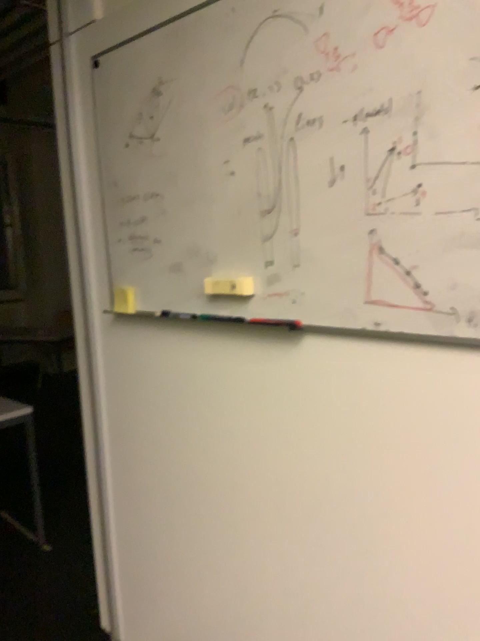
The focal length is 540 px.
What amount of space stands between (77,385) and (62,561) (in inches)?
48.5

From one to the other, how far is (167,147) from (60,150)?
1.74 ft

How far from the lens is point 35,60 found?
2.48 meters

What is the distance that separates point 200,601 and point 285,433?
0.70 meters

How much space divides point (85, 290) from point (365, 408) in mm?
1009

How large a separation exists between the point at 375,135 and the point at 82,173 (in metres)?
0.97

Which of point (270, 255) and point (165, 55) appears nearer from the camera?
point (270, 255)

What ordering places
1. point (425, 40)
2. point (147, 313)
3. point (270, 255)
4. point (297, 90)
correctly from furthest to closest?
1. point (147, 313)
2. point (270, 255)
3. point (297, 90)
4. point (425, 40)

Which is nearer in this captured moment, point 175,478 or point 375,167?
point 375,167

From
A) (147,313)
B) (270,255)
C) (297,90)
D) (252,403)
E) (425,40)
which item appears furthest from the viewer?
(147,313)

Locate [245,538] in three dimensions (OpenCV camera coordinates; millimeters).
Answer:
(16, 599, 1436)

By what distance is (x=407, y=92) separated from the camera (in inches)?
37.9

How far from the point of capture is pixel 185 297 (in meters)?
1.45

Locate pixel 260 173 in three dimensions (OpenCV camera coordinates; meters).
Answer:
(0.05, -0.32, 1.22)

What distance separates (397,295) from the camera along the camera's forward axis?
1.03 metres

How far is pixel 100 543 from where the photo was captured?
76.0 inches

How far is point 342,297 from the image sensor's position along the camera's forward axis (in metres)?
1.11

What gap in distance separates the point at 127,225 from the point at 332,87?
0.76m

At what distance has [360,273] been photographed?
1075 millimetres

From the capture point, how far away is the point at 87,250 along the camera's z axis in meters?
1.70

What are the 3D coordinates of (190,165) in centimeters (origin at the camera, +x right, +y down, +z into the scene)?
(-12, -38, 137)

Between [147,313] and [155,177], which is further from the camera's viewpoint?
[147,313]

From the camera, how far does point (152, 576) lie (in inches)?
69.5
